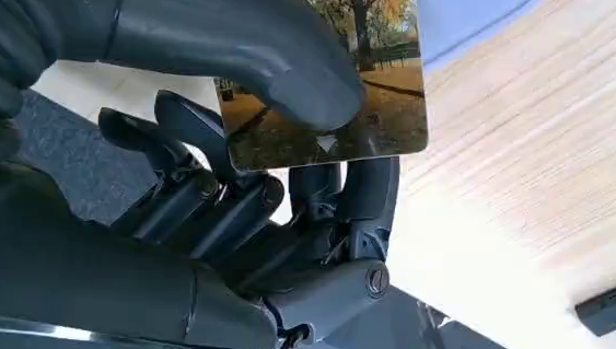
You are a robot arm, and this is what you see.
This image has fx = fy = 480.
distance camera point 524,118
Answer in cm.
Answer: 21 cm
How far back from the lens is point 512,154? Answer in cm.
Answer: 23 cm
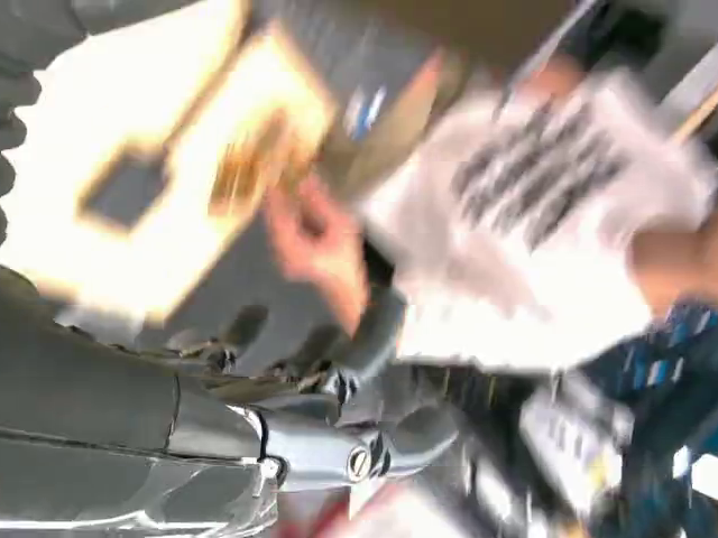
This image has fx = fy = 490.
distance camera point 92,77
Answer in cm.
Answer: 34 cm
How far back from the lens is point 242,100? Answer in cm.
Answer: 46 cm
